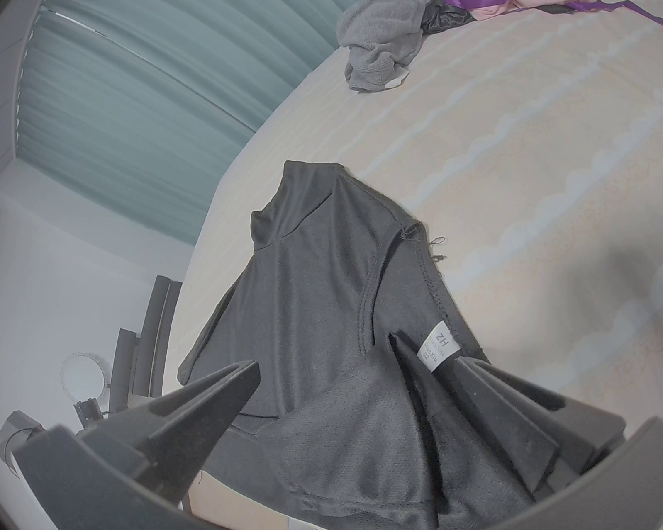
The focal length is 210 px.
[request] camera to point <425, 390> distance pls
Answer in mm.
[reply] 107
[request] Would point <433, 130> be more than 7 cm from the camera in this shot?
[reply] yes
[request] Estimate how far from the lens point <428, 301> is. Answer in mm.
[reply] 127
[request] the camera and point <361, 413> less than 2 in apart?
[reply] no
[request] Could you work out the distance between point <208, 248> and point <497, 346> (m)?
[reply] 0.782
